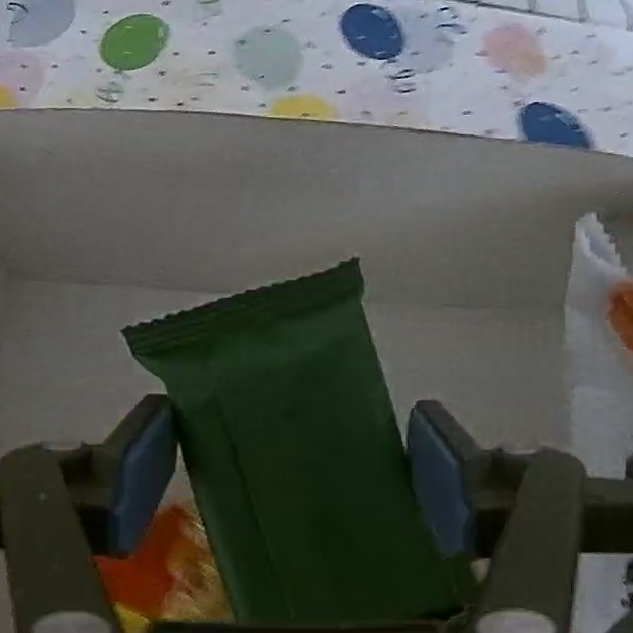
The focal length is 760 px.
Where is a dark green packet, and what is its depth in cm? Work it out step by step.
Location: (275, 382)
Edges: (198, 502), (397, 432)
Span in pixels = sqrt((397 - 198)**2 + (502 - 432)**2) = 211 px
Real span ~ 4.2 cm
Depth = focal length * real span / span in pixels = 760 * 4.2 / 211 = 15.1 cm
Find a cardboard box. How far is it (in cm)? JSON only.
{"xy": [51, 232], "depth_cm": 29.4}
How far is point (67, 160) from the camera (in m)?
0.26
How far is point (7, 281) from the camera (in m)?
0.31
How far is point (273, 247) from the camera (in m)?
0.30
